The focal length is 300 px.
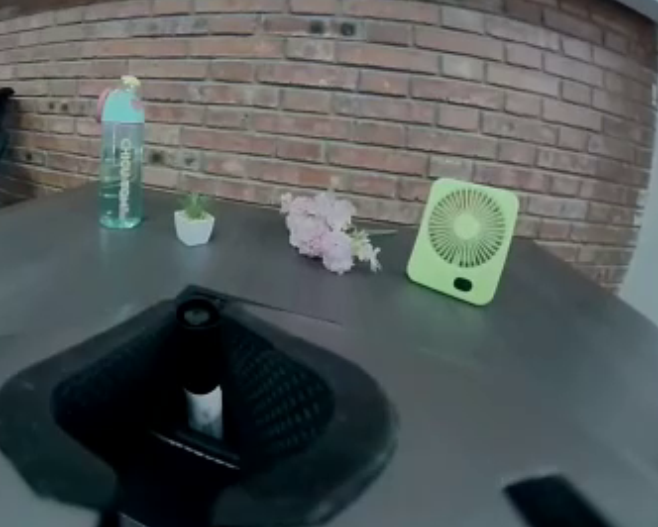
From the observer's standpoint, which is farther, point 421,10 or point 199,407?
point 421,10

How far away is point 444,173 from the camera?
0.737 m

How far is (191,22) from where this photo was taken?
513mm

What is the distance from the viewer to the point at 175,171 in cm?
67.4

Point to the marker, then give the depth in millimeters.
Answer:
(203,381), 118 millimeters

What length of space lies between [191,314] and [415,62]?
741 mm

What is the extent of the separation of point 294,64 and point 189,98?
27.6cm

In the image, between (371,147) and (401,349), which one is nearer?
(401,349)

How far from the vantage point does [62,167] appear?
634mm

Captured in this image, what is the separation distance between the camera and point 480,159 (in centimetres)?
73.2

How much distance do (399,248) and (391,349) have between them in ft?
0.992

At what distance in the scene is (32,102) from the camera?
0.527 m

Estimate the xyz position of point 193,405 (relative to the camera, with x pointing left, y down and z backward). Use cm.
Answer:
(5.2, 6.3, -12.1)

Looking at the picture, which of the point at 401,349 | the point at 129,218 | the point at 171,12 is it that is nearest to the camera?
the point at 401,349

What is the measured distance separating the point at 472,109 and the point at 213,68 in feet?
2.094

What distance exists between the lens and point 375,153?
700 millimetres

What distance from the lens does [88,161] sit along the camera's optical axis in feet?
2.087

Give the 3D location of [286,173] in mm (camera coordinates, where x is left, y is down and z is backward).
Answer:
(94, -211, -701)
